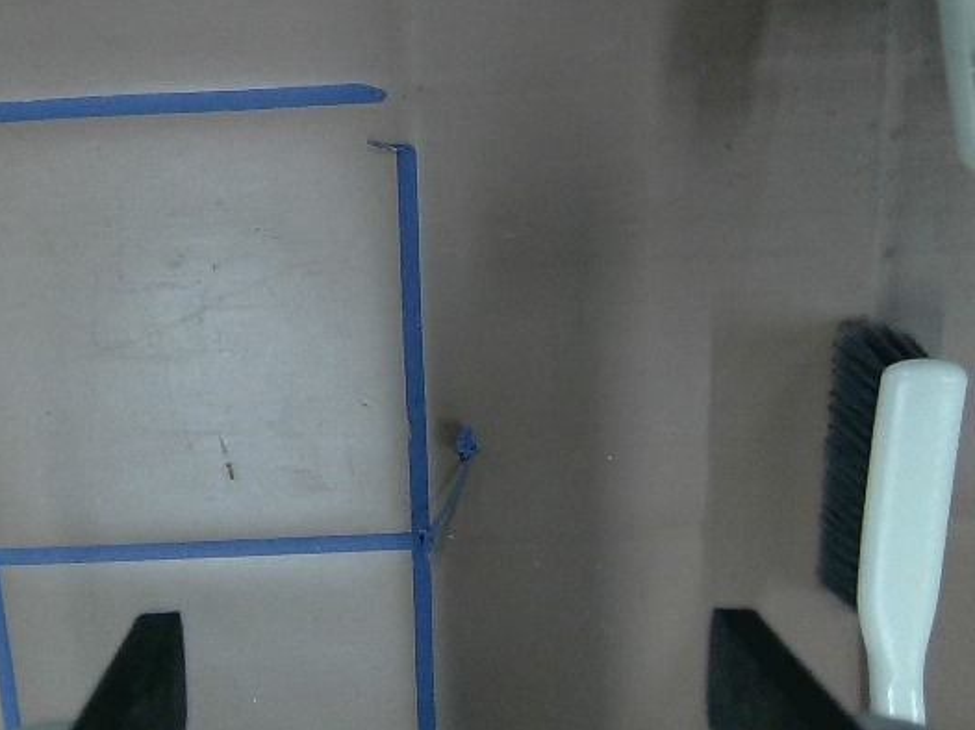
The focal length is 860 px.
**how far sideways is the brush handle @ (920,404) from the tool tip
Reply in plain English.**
The horizontal offset in the image from the tool tip to the brush handle @ (920,404) is 23.2 cm right.

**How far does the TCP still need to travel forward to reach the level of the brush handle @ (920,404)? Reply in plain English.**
Looking down the gripper's axis, the fingertips are behind the brush handle @ (920,404) by 23.9 cm.

